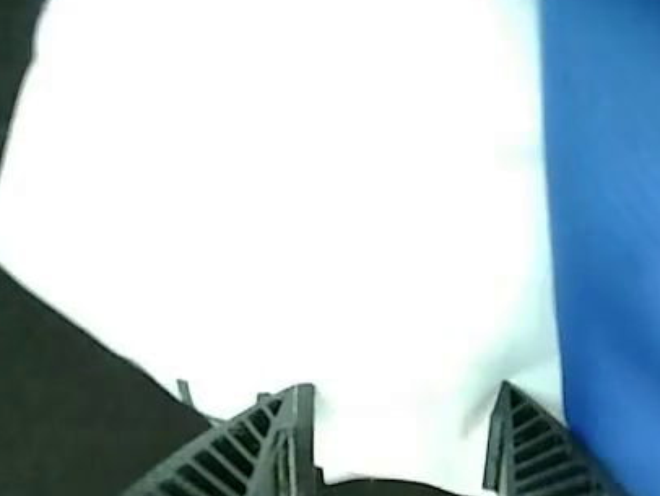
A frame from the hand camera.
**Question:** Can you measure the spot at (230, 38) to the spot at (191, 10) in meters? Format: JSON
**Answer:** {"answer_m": 0.008}

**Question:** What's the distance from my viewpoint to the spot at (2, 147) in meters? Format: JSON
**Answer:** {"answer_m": 0.160}

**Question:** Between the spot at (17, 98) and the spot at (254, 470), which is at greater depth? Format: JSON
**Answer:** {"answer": "spot at (17, 98)"}

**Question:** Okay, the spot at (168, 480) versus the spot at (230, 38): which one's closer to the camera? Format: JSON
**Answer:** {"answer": "spot at (168, 480)"}

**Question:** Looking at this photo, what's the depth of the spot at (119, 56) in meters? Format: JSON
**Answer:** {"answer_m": 0.144}

